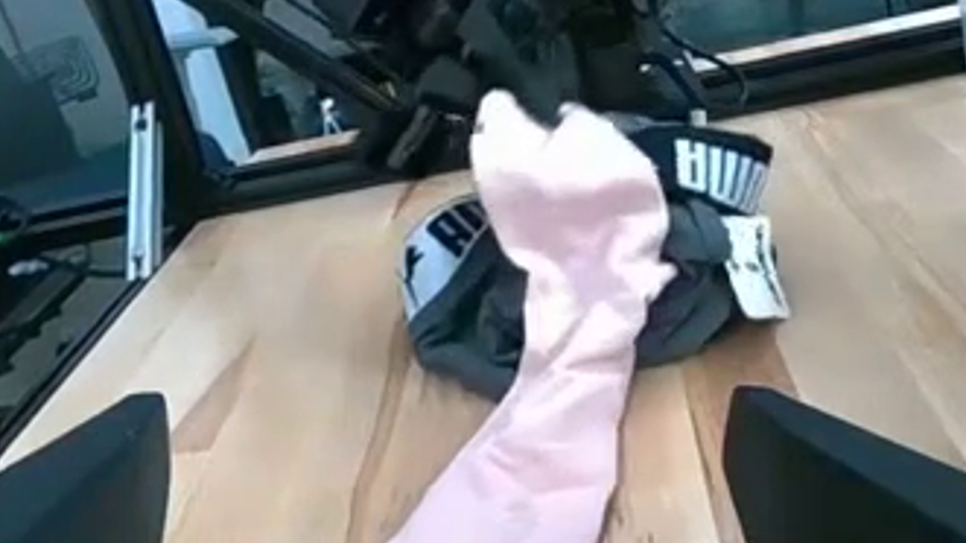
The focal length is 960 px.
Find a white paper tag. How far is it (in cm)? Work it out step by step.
Position in the image: (754, 264)
Endpoints: (740, 217), (765, 319)
Size in the image = sqrt((765 - 740)**2 + (319 - 217)**2) = 105 px
True size ~ 4.8 cm
Depth = focal length * true size / size in the image = 960 * 4.8 / 105 = 43.9 cm
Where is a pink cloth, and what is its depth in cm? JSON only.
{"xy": [494, 541], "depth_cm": 34.4}
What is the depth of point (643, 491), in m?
0.36
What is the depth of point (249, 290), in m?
0.66
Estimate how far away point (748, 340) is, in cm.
43.2
